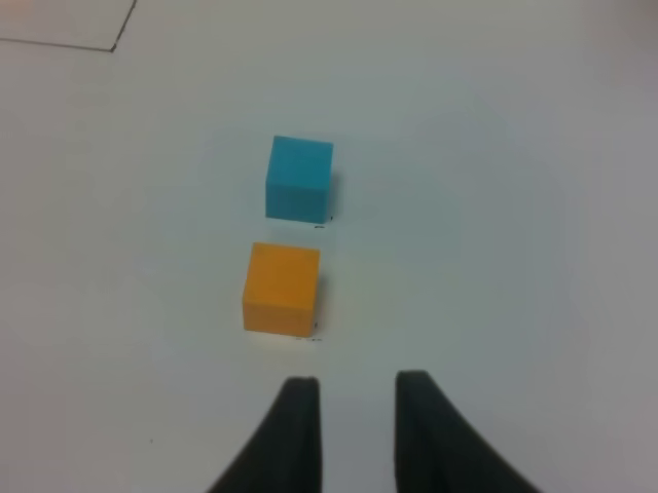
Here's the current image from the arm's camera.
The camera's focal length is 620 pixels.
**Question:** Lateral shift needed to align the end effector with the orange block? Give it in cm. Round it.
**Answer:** left by 3

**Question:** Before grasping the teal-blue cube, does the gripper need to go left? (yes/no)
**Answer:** yes

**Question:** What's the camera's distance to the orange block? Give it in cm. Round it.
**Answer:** 35

